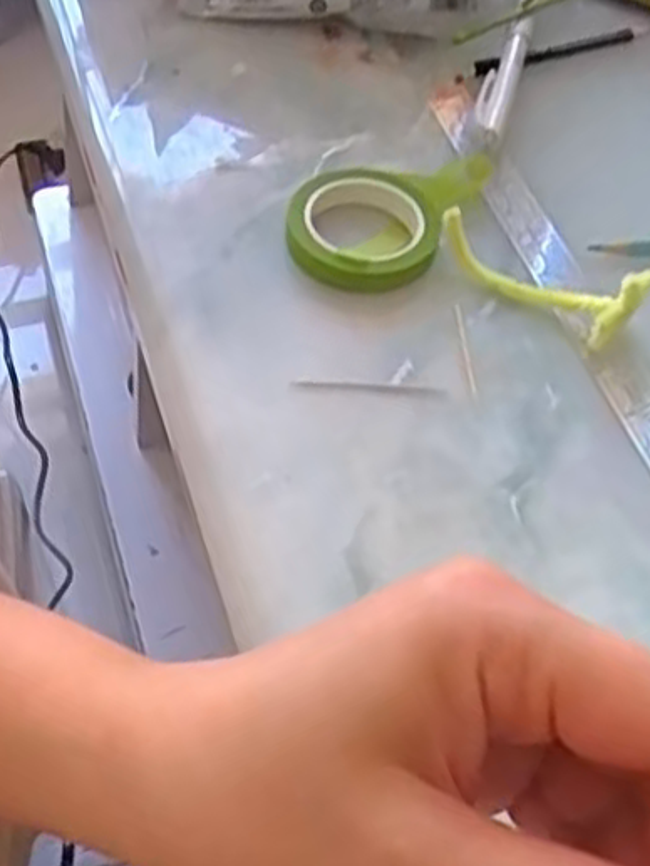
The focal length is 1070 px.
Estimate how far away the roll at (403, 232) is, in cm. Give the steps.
Opposite edges: (286, 208), (486, 183)
True span ≈ 8.6 cm
Span in pixels = √((486 - 286)² + (208 - 183)²) = 202 px
Distance = focal length · true span / span in pixels = 1070 · 8.6 / 202 = 45.6 cm
